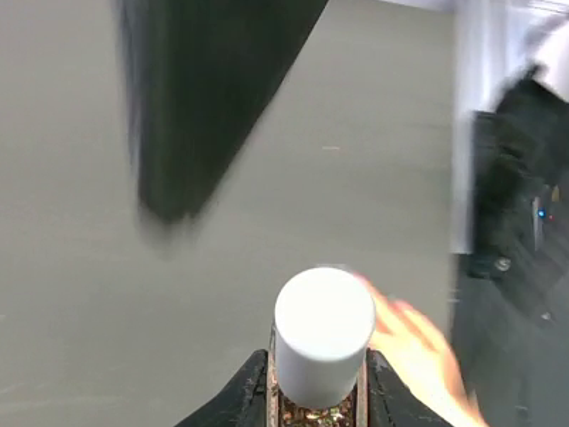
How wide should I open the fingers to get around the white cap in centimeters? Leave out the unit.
1.4
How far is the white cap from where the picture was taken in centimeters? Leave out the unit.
8.6
